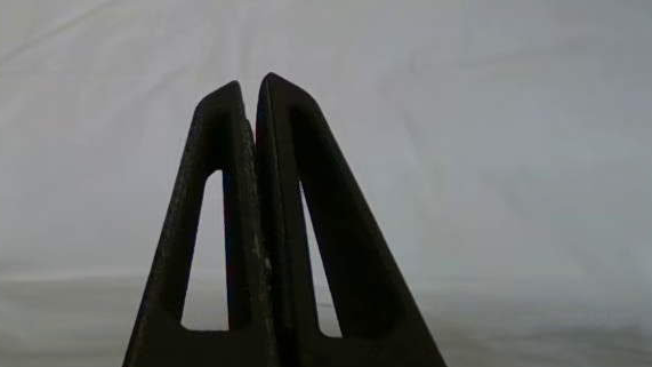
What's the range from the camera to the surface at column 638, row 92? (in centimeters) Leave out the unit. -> 53.7
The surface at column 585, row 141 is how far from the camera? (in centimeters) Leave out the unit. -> 50.1
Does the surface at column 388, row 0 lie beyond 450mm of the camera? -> yes
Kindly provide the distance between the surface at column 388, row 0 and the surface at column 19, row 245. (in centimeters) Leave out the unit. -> 33.7
